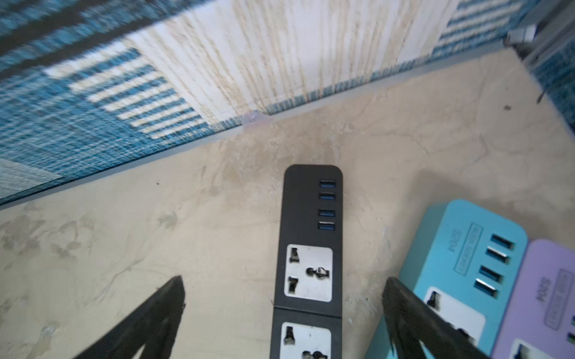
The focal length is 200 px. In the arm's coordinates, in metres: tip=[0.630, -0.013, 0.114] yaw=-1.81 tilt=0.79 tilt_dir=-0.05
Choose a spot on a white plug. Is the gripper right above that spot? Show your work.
White plug: pixel (308, 281)
Where the gripper would land: (300, 275)
Offset right in the image ≈ 0.006 m
Offset up in the image ≈ -0.003 m
Image right, in the arm's axes = (cos(yaw), sin(yaw)) = (cos(-1.81), sin(-1.81)) = (-0.237, -0.972)
Image up, in the arm's axes = (-sin(yaw), cos(yaw)) = (0.972, -0.237)
Move = offset right × image right + offset up × image up = 0.006 × (-0.237, -0.972) + (-0.003) × (0.972, -0.237) = (-0.004, -0.005) m
Target = tip + move = (0.630, -0.013) + (-0.004, -0.005) = (0.626, -0.018) m
Distance to move = √((-0.004)² + (-0.005)²) = 0.006 m
Lined up (within 0.02 m)? 0.006 < 0.02, so yes
